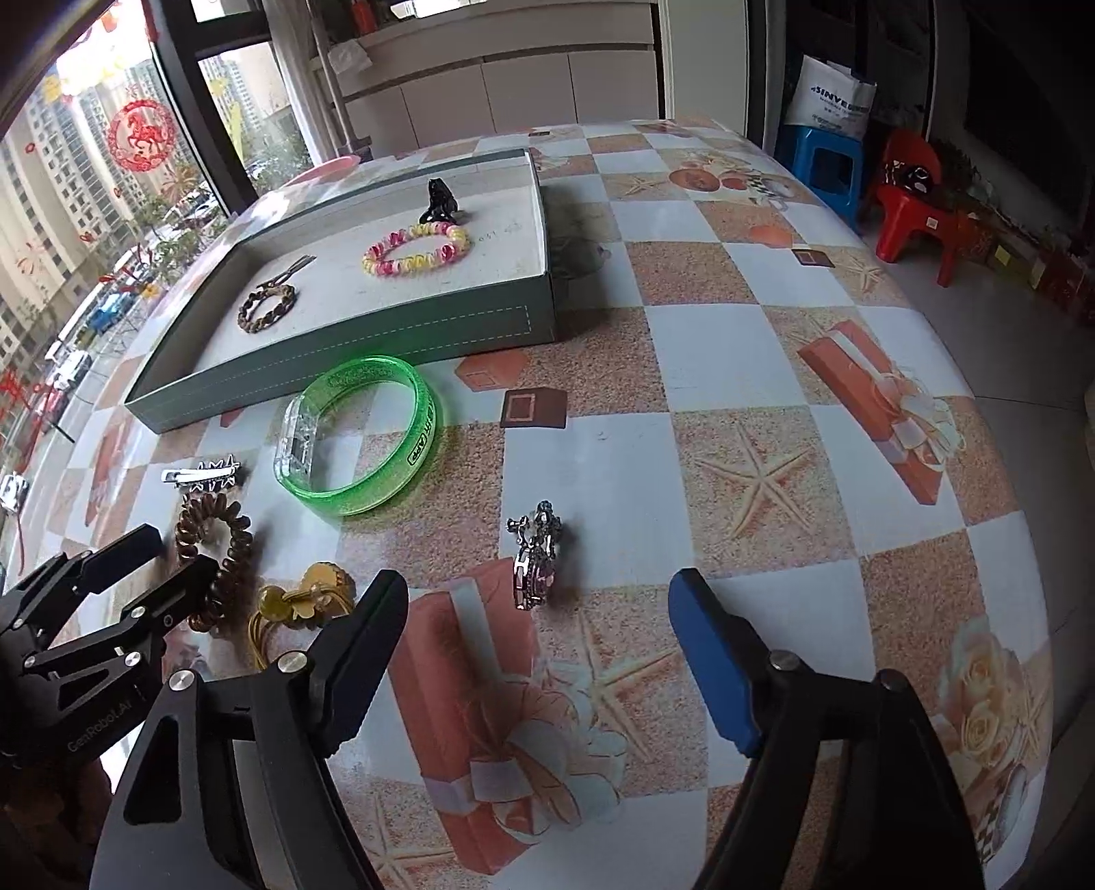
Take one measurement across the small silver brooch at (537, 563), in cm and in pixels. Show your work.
Physical size ≈ 2.8 cm
Opposite edges: (533, 514), (542, 604)
Size in the image = √((542 - 533)² + (604 - 514)²) = 90 px
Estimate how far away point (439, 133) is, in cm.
112.9
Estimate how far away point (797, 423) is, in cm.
14.4
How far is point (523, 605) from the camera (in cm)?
11.7
